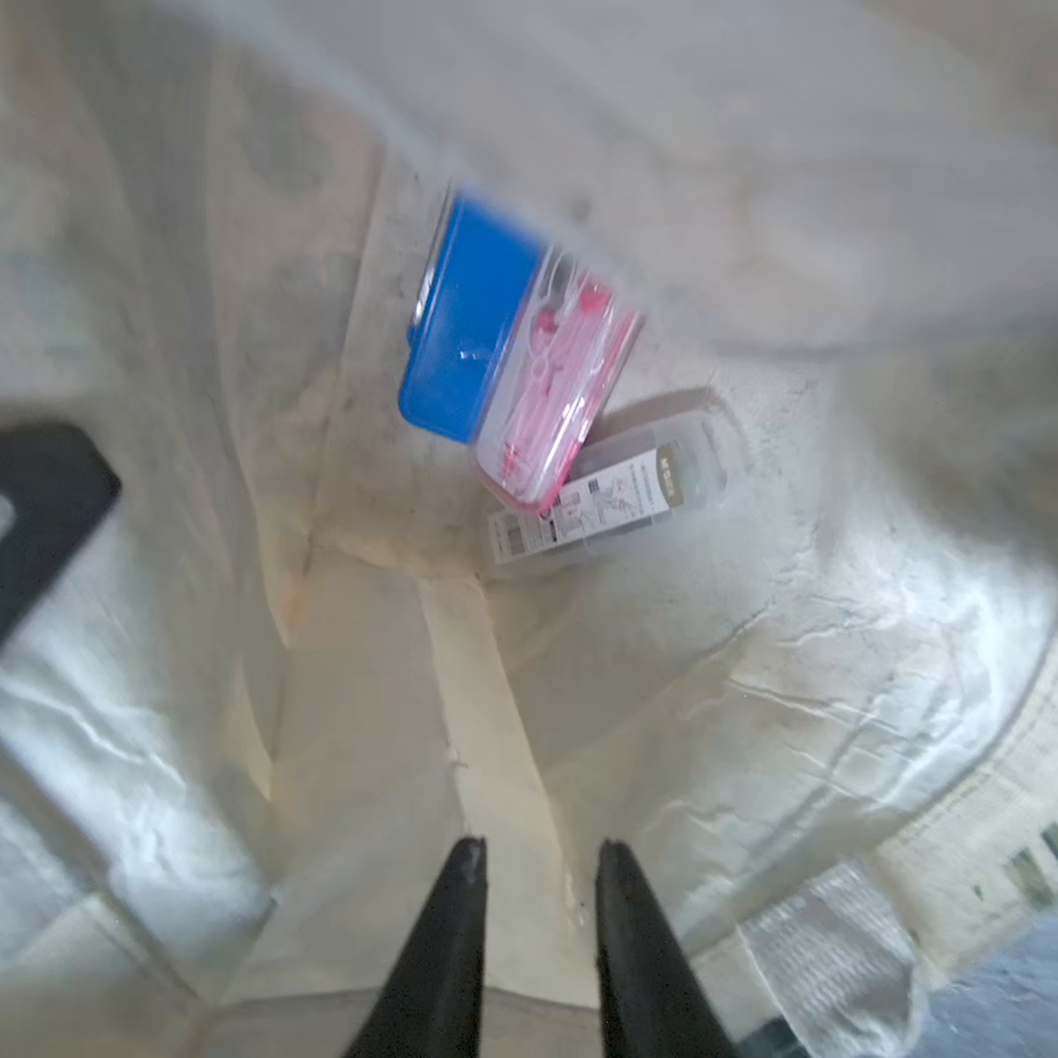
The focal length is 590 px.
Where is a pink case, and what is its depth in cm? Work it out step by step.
Position in the image: (570, 391)
Opposite edges: (501, 363), (600, 409)
Apparent span = sqrt((600 - 501)^2 + (409 - 363)^2) = 109 px
Real span: about 4.7 cm
Depth = focal length * real span / apparent span = 590 * 4.7 / 109 = 25.4 cm
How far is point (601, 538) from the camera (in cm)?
25.6
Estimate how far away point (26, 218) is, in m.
0.090
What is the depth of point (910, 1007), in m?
0.140
